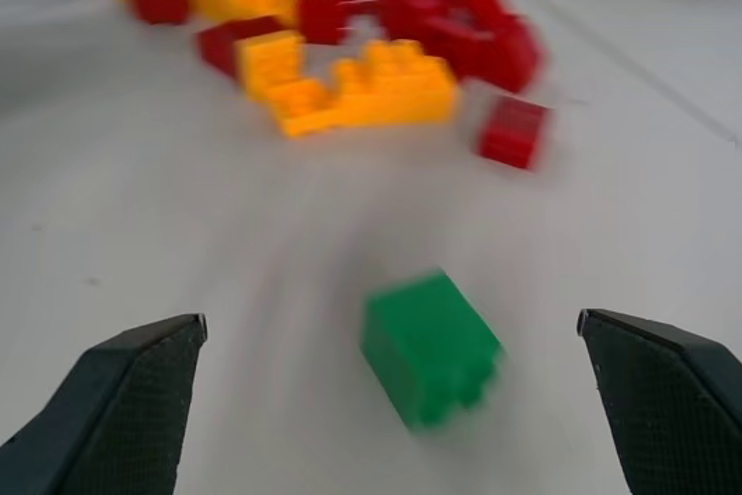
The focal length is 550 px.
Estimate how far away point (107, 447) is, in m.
0.064
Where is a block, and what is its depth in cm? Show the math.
Pixel: (431, 349)
Edge pixels: (394, 286), (466, 408)
Apparent span = √((466 - 394)² + (408 - 286)²) = 142 px
Physical span ≈ 4.7 cm
Depth = focal length · physical span / apparent span = 550 · 4.7 / 142 = 18.2 cm
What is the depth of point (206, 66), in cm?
31.1
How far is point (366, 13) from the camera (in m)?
0.343
